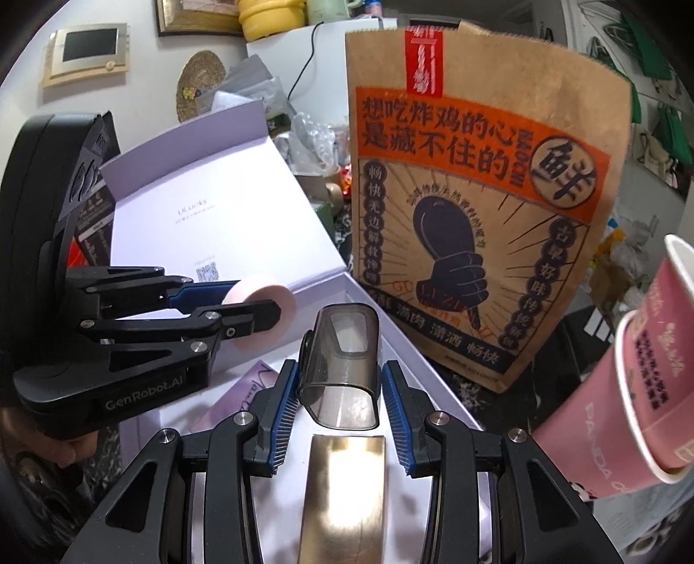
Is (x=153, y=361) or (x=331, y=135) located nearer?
(x=153, y=361)

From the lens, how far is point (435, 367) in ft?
0.688

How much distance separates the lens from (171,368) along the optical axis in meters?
0.076

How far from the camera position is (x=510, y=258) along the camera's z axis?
0.122 m

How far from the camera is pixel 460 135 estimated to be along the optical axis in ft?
0.334

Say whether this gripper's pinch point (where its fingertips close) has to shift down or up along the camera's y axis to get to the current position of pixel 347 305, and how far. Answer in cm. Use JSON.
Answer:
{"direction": "up", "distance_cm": 3.3}

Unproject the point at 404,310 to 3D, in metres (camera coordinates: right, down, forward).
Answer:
(0.048, 0.011, 0.201)

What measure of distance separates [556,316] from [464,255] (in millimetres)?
68

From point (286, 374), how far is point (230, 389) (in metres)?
0.119

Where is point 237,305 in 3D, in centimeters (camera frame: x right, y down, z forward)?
(-5.4, 0.5, 13.2)

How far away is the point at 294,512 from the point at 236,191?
28.2cm

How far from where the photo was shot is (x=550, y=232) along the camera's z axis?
0.320 ft

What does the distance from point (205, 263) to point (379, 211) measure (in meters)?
0.149

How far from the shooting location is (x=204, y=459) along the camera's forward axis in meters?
0.061

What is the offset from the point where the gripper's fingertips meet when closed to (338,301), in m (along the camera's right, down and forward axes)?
(-0.004, -0.032, 0.104)

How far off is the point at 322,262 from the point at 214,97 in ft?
1.482

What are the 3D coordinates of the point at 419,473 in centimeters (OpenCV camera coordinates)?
(2.3, 5.2, 6.4)

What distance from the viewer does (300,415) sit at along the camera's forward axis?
0.617 ft

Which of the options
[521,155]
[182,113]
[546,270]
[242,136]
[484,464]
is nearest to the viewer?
[484,464]

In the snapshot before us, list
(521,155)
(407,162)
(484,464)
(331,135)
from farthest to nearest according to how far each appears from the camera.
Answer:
(331,135) > (407,162) > (521,155) > (484,464)

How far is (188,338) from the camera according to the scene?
98 mm

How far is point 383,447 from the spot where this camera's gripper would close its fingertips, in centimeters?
5.3

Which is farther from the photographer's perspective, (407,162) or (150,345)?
(407,162)

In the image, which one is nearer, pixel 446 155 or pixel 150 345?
pixel 150 345

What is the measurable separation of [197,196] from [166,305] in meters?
0.160

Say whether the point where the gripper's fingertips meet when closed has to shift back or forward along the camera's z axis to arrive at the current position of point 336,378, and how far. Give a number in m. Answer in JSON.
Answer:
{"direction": "back", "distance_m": 0.042}

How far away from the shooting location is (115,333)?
2.99 inches
